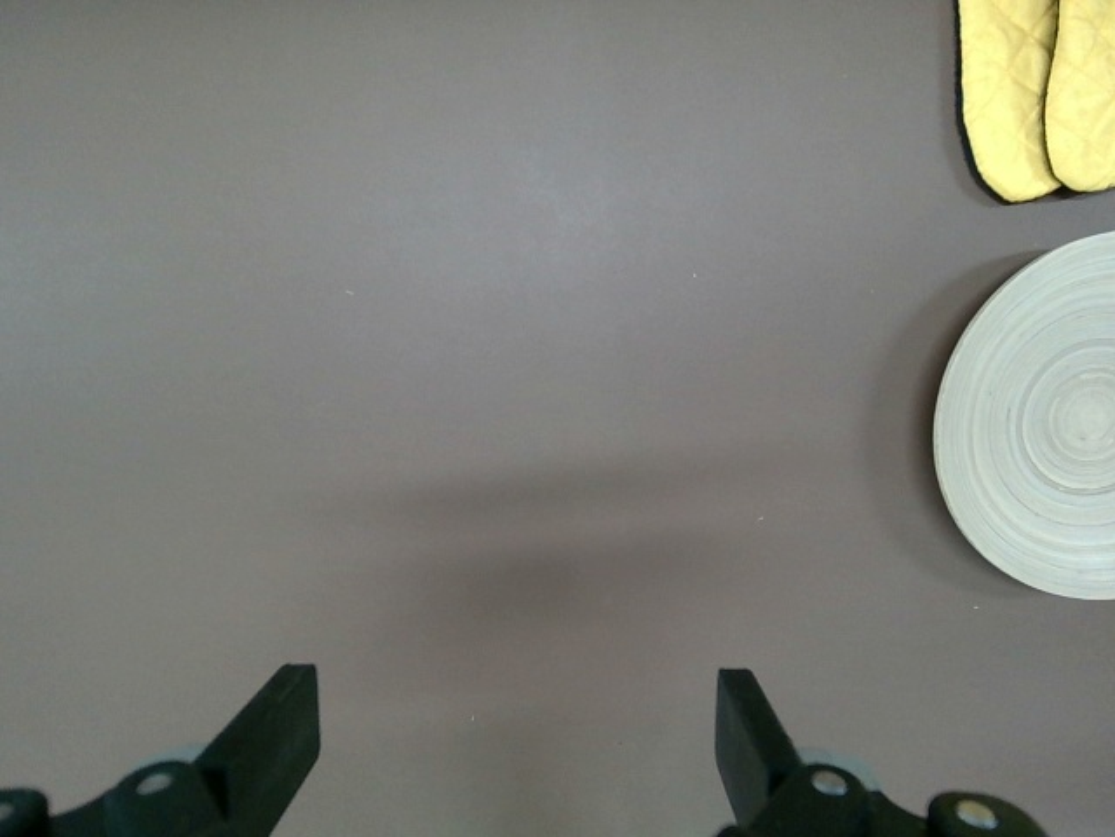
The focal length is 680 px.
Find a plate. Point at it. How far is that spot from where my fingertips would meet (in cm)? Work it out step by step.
Where the fingertips would meet: at (520, 681), depth ~ 16.4 cm
Plate: at (1023, 422), depth ~ 55.0 cm
Ahead = object depth - fingertip depth = 55.0 - 16.4 = 38.6 cm
Right of the fingertips ~ 38.9 cm
Down from the fingertips ~ -6.5 cm
Distance = sqrt(ahead**2 + right**2 + down**2) = sqrt(38.6**2 + 38.9**2 + (-6.5)**2) = 55.2 cm
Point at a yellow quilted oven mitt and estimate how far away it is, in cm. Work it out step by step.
Pixel: (1007, 35)
Opposite edges: (963, 101), (1045, 100)
Size in the image = sqrt((1045 - 963)**2 + (101 - 100)**2) = 82 px
Real size ~ 5.8 cm
Depth = focal length * real size / size in the image = 680 * 5.8 / 82 = 48.1 cm
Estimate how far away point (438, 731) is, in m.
0.608
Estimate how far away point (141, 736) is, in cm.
61.0
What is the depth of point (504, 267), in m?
0.546
